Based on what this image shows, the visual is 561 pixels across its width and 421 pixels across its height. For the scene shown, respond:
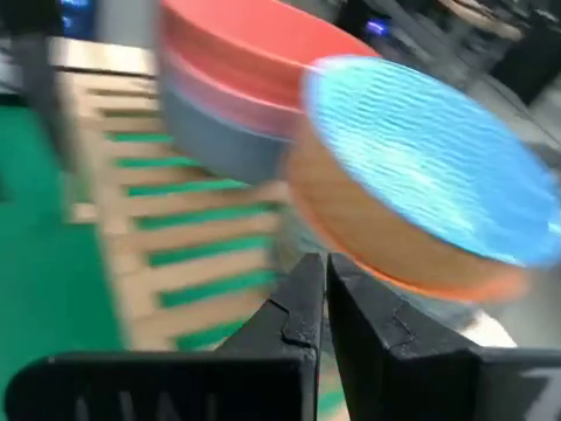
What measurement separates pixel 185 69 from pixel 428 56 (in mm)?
3298

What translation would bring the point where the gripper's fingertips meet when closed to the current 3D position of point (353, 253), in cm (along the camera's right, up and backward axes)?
(1.0, 0.4, -2.5)

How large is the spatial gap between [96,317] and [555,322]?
214.8 cm

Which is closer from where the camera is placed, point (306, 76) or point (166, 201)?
point (306, 76)

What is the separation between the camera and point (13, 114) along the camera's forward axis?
479 mm

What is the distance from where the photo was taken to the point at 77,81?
0.302 m

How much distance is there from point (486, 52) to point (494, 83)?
782 millimetres

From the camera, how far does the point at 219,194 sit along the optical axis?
0.896 ft

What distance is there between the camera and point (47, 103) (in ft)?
0.524

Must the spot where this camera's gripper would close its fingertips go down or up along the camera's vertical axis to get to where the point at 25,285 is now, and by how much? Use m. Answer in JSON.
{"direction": "down", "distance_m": 0.049}

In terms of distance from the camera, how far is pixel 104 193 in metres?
0.239

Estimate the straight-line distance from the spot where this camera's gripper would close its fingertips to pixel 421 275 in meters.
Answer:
0.038

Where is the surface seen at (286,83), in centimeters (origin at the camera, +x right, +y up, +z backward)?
(0.4, 6.6, -19.9)

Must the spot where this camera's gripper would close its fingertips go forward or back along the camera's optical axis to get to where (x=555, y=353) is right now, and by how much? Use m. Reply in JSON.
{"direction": "back", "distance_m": 0.073}

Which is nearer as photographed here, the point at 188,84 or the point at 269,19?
the point at 188,84

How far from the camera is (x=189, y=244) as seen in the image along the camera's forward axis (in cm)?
23.7

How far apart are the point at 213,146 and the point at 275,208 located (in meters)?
0.069

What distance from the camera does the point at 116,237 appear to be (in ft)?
0.717

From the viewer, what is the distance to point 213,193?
271 millimetres

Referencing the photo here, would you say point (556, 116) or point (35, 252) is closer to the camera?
point (35, 252)

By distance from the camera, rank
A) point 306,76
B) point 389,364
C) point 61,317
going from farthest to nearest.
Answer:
point 61,317
point 306,76
point 389,364

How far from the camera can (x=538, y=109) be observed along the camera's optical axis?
3704 millimetres

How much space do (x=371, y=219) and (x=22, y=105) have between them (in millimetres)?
530

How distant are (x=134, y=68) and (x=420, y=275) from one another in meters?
0.620

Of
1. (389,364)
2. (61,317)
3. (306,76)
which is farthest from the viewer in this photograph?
(61,317)

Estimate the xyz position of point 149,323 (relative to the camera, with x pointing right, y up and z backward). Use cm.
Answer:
(-6.5, -5.6, -19.2)

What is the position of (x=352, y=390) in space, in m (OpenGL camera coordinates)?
(0.016, -0.039, -0.081)
